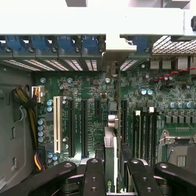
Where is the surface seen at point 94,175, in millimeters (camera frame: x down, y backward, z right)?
(42, -87, -2)

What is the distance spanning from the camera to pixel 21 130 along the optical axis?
21.7cm

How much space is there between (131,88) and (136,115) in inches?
1.75

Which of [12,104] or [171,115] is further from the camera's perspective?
[171,115]

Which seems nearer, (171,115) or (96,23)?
(96,23)

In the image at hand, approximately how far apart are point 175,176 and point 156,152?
180 millimetres

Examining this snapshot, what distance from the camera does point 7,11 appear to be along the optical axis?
0.099 m

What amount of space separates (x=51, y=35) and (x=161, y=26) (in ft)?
0.284

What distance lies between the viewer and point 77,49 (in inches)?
5.53

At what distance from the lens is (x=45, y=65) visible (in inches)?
7.62

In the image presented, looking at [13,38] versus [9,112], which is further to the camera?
[9,112]

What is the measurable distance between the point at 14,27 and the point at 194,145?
11.13 inches

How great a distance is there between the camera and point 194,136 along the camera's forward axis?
0.823 ft

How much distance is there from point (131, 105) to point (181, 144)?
10.2cm

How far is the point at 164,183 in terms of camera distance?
9.3 centimetres

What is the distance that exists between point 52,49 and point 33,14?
0.042 metres

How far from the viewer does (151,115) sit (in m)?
0.250

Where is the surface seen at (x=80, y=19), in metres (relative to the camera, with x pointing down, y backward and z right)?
(-0.049, -0.100, -0.011)

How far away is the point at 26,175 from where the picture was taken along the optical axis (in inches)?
9.06

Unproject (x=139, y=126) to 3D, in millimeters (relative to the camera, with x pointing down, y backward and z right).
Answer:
(40, -226, 59)

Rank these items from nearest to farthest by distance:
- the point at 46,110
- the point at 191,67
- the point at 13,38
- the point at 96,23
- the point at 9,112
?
the point at 96,23 < the point at 13,38 < the point at 9,112 < the point at 191,67 < the point at 46,110

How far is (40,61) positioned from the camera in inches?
6.51

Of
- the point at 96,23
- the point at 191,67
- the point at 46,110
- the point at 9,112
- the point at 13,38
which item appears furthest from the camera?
the point at 46,110
